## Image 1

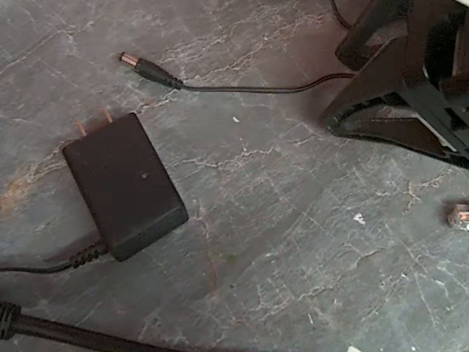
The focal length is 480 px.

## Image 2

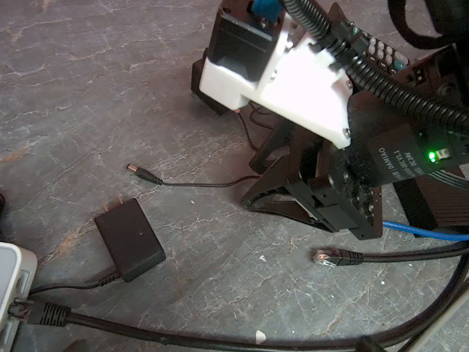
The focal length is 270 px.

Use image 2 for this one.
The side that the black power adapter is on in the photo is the left.
